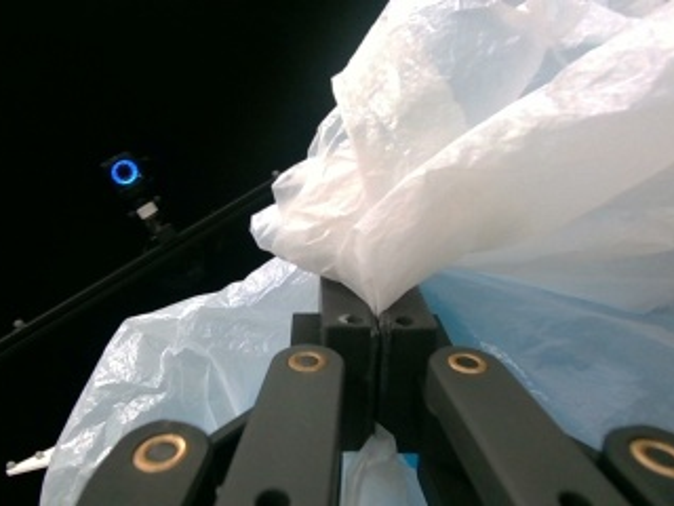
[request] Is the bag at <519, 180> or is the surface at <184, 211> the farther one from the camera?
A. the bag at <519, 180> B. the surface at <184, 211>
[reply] B
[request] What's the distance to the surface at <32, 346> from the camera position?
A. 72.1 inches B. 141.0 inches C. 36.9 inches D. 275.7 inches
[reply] C
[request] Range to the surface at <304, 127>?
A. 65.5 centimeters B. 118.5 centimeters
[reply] B
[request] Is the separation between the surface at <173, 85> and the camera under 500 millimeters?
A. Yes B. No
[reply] B
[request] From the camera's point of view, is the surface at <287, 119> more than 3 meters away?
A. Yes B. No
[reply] B
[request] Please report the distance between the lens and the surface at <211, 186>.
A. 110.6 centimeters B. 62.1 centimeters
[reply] A
